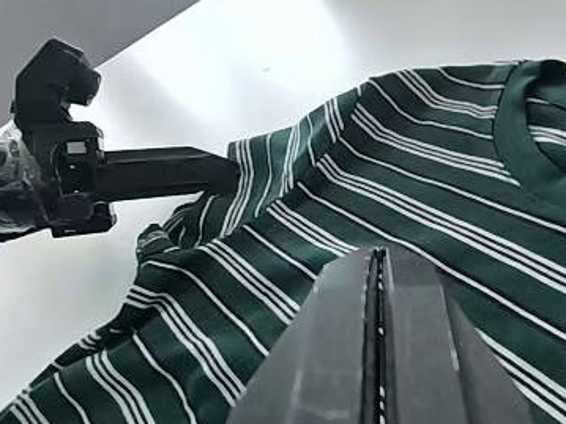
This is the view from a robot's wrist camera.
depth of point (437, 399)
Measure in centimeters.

about 5.8 cm

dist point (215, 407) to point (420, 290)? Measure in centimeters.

about 14.3 cm

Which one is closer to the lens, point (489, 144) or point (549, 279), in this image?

point (549, 279)

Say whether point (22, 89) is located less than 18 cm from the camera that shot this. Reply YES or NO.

NO

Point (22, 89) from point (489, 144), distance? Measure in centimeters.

about 24.7 cm

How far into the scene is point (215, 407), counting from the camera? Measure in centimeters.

about 19.2 cm

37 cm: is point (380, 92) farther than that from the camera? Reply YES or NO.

NO

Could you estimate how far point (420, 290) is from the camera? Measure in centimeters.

about 7.4 cm

